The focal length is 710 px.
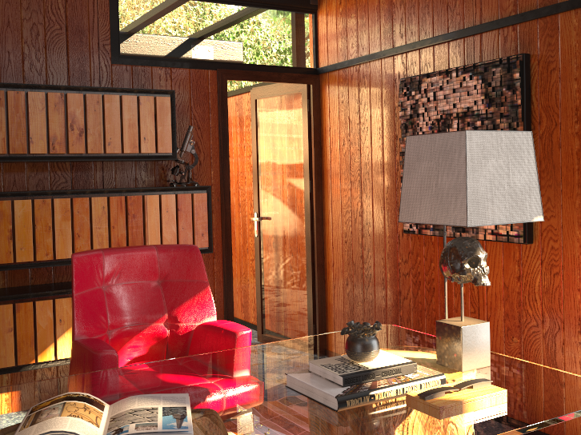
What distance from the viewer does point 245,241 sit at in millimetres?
5942

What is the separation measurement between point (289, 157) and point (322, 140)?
340mm

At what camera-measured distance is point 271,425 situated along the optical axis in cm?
177

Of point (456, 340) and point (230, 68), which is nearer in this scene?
point (456, 340)

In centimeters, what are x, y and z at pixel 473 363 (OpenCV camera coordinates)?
(57, 45, 218)

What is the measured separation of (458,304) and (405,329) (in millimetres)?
1008

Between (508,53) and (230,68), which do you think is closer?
(508,53)

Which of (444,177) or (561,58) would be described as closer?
(444,177)

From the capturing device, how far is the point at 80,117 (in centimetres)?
373

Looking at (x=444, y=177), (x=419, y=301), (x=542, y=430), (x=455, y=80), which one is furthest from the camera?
(x=419, y=301)

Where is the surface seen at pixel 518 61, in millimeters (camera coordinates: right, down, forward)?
(1035, -705, 3147)

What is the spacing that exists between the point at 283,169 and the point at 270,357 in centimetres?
278

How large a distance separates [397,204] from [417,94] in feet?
2.20

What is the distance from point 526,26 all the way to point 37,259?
264cm

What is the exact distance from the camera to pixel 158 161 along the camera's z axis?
4.21 metres

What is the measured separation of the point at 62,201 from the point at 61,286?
0.48 m

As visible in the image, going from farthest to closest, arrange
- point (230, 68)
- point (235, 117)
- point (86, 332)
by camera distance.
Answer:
1. point (235, 117)
2. point (230, 68)
3. point (86, 332)

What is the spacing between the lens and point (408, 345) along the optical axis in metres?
2.53

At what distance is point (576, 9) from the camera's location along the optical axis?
9.66ft

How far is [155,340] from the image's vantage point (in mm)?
3150

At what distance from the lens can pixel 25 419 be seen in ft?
6.03

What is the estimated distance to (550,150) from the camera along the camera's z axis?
3.11 meters

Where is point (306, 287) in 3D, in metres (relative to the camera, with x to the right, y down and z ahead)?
(0.12, 0.48, 4.94)
